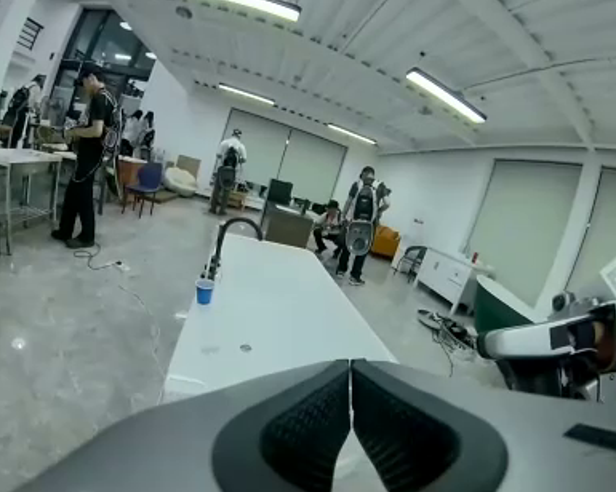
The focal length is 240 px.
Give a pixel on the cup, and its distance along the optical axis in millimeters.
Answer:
(207, 293), 857 millimeters

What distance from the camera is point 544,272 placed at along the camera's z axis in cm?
219.4

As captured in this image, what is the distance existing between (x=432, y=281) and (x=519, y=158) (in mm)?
2395

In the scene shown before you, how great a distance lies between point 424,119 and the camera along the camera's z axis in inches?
143.08

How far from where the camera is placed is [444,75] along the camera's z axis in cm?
219.5

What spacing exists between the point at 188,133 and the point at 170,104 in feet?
2.664

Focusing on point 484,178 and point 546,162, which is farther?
point 484,178

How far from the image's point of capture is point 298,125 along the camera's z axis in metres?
4.791

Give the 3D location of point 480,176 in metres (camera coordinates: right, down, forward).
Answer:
(2.891, -1.196, 3.374)

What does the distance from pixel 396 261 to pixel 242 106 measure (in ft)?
14.989

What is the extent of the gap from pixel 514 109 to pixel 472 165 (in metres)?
1.552

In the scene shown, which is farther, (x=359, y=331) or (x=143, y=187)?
(x=143, y=187)

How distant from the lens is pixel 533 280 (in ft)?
7.624

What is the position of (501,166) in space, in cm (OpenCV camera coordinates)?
(311.2, -131.2, 307.8)

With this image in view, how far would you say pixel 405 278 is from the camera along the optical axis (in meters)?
4.066

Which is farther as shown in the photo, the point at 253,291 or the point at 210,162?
the point at 210,162

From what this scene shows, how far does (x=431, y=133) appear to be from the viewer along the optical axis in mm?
4130

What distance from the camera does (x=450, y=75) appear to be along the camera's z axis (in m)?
2.141
